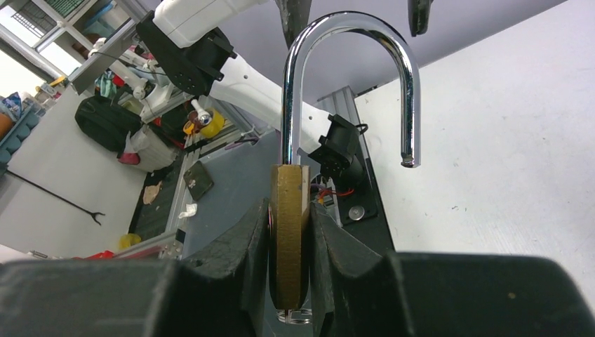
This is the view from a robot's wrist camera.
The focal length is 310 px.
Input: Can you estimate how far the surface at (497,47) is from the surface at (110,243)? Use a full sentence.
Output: Taking depth into account, the surface at (110,243) and the surface at (497,47) are 250.2 cm apart.
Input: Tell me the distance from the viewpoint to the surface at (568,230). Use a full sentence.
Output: The range from the camera to the surface at (568,230) is 39.3 cm.
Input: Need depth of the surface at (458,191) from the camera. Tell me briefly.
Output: The surface at (458,191) is at a depth of 49.6 cm.
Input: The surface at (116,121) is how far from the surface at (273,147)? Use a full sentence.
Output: A straight line from the surface at (273,147) to the surface at (116,121) would be 194.8 cm long.
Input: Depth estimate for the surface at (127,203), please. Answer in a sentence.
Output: The distance from the camera to the surface at (127,203) comes out to 243.1 cm.
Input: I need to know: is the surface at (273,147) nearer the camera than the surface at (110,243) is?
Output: yes
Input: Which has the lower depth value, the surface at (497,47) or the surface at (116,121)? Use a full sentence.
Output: Depth-wise, of the surface at (497,47) and the surface at (116,121), the nearer is the surface at (497,47).
